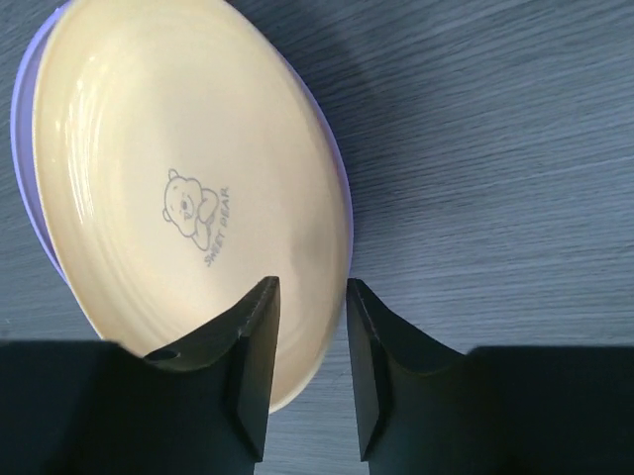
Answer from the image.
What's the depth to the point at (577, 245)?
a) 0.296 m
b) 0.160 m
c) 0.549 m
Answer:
b)
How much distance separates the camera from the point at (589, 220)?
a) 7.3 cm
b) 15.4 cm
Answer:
b)
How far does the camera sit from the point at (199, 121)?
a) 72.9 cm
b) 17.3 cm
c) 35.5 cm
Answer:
b)
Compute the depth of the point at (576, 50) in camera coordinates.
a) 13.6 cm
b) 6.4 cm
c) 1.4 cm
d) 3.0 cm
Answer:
a)
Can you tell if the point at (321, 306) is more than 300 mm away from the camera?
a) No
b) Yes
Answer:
a)
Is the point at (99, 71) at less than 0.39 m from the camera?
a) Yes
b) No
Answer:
a)
